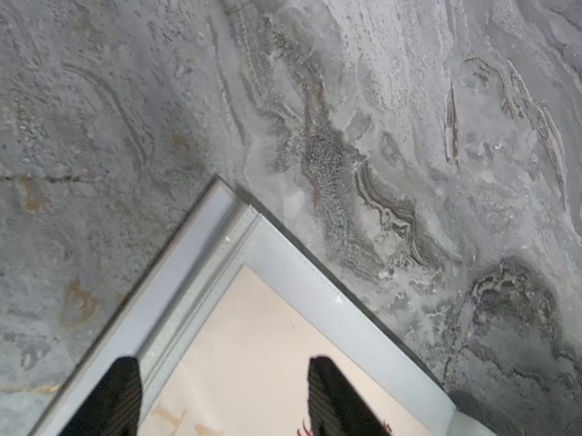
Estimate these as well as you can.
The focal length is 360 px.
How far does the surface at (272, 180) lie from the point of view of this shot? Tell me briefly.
The camera is 180 millimetres from the surface at (272, 180).
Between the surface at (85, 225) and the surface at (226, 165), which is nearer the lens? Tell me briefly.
Should be the surface at (85, 225).
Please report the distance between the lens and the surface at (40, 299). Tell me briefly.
I'd say 122 millimetres.
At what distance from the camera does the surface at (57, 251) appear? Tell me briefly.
Roughly 125 millimetres.
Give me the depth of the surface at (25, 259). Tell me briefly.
Maybe 119 millimetres.
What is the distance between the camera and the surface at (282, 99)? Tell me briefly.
The depth is 183 millimetres.
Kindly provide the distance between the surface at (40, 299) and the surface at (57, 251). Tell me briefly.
That's roughly 17 millimetres.
